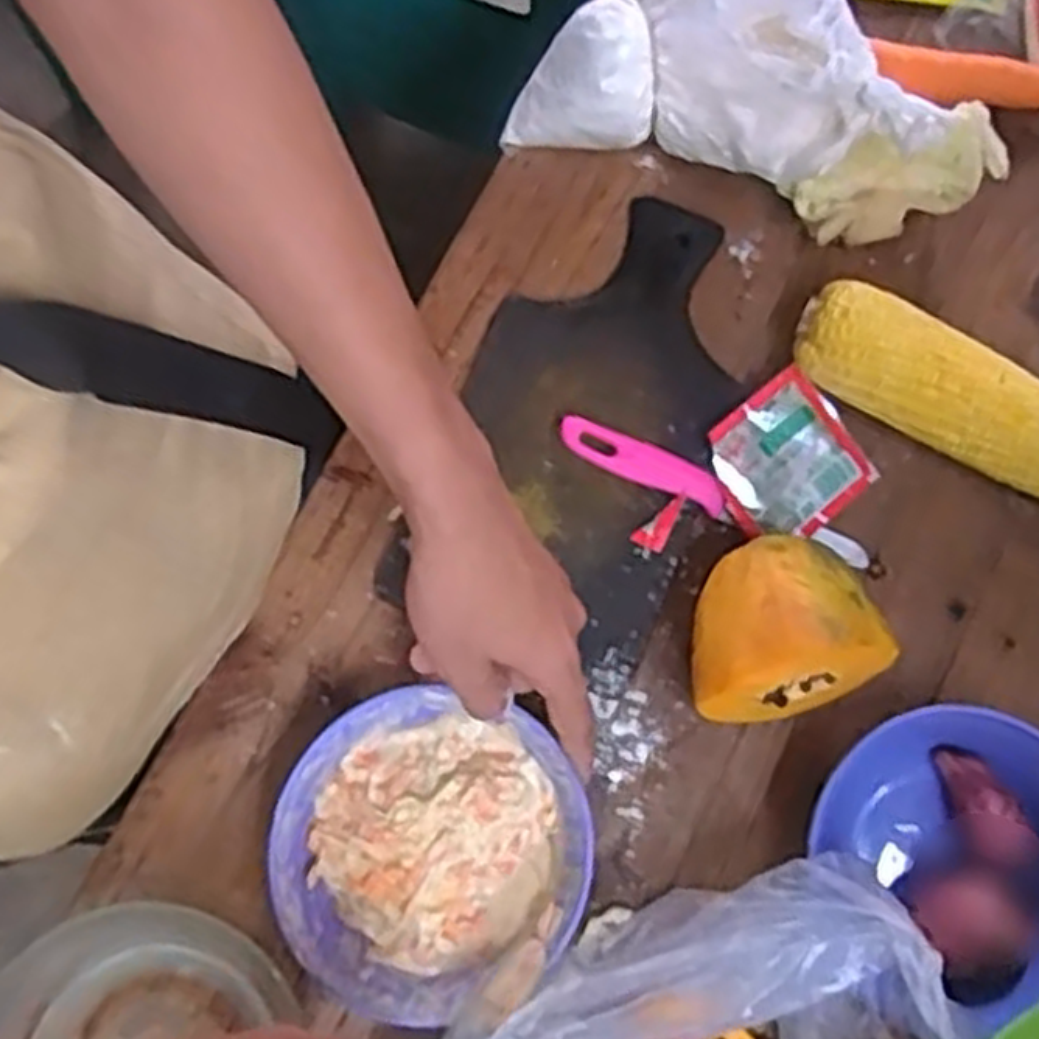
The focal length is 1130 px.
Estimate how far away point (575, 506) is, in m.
0.59
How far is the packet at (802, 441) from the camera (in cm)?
59.3
